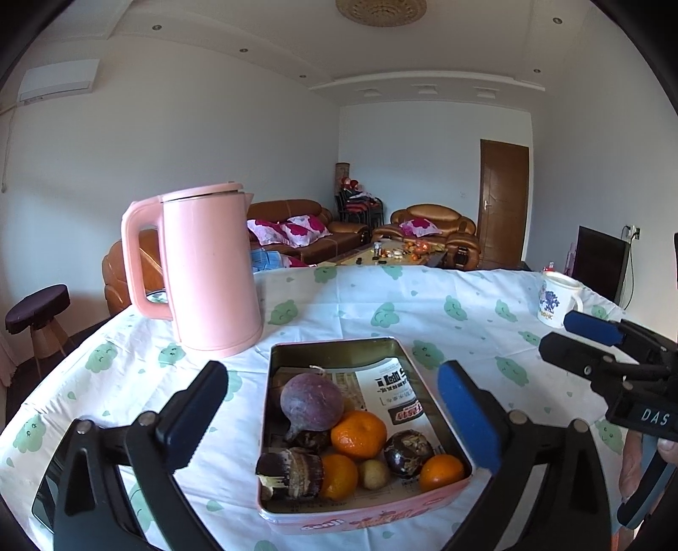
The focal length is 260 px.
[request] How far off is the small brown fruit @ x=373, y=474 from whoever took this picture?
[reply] Its depth is about 158mm.
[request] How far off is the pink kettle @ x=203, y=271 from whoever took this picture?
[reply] Its depth is about 295mm.
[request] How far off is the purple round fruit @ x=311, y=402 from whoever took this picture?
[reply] Its depth is about 181mm.
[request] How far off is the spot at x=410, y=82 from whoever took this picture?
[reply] Its depth is about 2802mm.
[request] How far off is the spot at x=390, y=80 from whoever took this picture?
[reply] Its depth is about 2855mm.
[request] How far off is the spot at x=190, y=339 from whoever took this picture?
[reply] Its depth is about 322mm.
